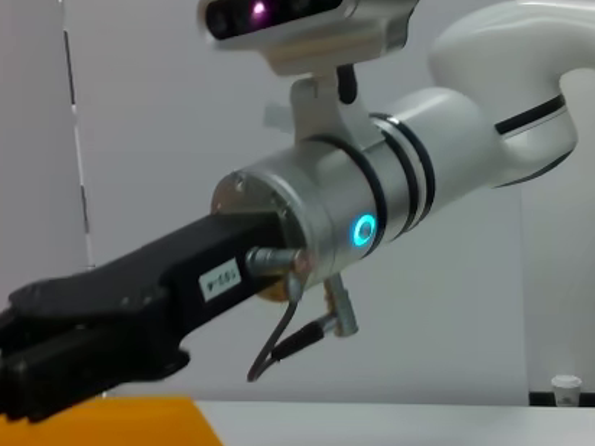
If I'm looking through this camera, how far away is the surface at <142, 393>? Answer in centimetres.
Close to 83.7 centimetres.
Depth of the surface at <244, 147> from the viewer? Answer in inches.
31.0 inches, roughly.
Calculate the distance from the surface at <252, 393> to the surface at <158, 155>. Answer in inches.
roughly 9.4 inches
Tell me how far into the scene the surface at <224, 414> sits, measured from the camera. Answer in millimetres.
776 millimetres, roughly.
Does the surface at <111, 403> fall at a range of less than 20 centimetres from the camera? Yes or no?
no
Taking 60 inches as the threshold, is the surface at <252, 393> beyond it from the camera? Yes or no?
no
